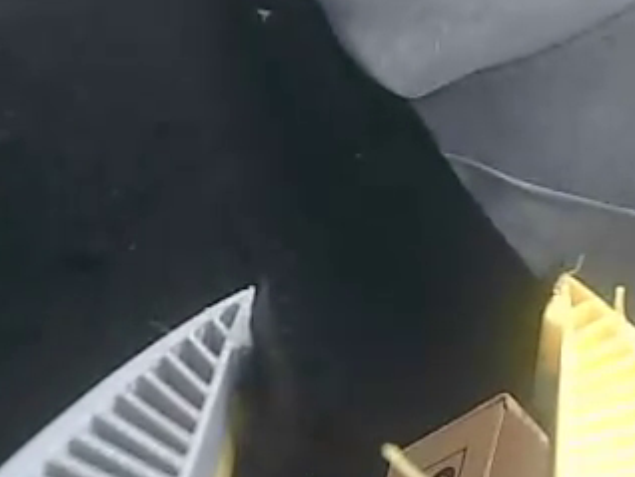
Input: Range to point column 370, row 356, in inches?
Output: Depth: 13.4 in.
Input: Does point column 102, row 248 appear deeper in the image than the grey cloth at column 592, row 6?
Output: no
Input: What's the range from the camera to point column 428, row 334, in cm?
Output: 37.5 cm.
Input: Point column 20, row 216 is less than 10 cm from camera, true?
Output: no
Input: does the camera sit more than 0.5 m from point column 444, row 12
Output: no
